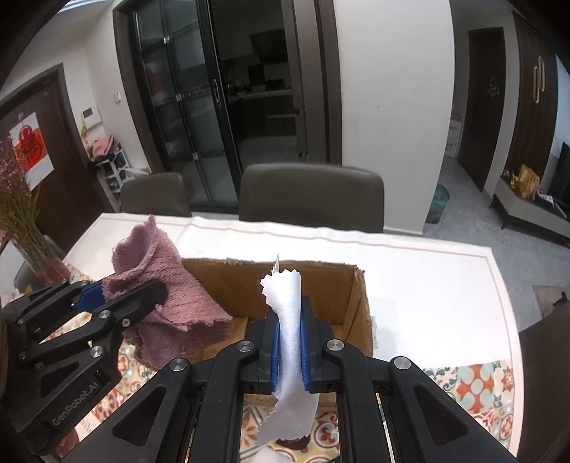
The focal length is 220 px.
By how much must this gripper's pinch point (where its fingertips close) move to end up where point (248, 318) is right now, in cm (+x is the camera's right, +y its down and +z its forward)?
(-6.6, 8.4, 21.2)

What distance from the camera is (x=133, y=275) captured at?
11.2 centimetres

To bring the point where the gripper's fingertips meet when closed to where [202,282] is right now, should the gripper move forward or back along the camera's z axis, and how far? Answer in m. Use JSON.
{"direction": "forward", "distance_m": 0.160}

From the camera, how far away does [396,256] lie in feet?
1.375

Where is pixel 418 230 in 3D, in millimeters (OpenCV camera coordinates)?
(890, -102, 1318)

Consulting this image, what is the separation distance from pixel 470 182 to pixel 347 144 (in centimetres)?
212.2

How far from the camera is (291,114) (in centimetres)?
273.6

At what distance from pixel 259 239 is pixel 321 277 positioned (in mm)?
275

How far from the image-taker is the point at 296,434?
0.313 ft

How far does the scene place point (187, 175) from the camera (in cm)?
169.9

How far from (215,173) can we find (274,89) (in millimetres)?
2156

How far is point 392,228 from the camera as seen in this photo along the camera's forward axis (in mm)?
1380

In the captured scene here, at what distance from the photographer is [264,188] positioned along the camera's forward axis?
54.3cm

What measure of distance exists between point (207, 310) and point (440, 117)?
1257mm

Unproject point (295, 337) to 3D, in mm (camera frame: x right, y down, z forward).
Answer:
(3, 47, 105)

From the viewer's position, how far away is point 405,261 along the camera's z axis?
15.95 inches

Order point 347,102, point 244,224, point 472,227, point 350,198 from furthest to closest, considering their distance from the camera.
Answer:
point 472,227 > point 347,102 > point 244,224 > point 350,198

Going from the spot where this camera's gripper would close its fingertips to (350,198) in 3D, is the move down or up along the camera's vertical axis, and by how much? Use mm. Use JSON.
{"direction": "up", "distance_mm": 145}

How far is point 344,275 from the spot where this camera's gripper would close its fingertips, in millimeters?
127

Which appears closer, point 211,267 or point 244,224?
point 211,267

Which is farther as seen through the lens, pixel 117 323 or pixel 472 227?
pixel 472 227

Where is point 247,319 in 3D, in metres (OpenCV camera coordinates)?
(-0.067, 0.120, 0.338)

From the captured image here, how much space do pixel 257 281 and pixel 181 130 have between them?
1.646 m

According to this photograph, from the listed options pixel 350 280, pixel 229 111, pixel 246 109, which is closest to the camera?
pixel 350 280

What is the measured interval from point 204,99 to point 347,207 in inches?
51.85

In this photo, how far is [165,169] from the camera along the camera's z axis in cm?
164.4

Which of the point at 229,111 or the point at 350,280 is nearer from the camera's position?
the point at 350,280
